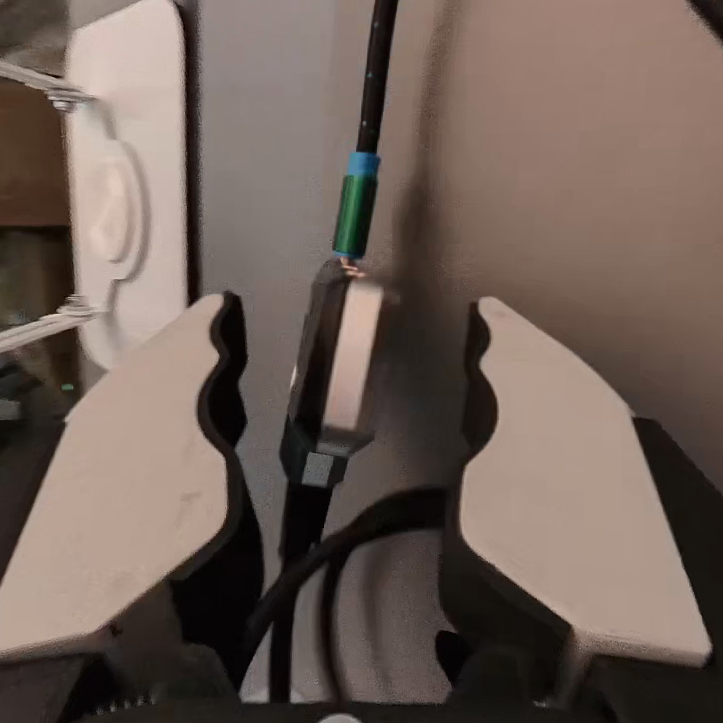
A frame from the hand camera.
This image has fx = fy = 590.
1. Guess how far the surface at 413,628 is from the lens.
~0.231 m
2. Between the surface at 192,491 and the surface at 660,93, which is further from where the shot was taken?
the surface at 660,93
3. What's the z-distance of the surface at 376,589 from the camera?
~0.244 m
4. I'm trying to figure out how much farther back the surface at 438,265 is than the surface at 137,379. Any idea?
~0.095 m
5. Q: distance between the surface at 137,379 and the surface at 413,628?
~0.175 m
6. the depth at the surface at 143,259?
~0.351 m
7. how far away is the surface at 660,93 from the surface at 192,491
~0.138 m
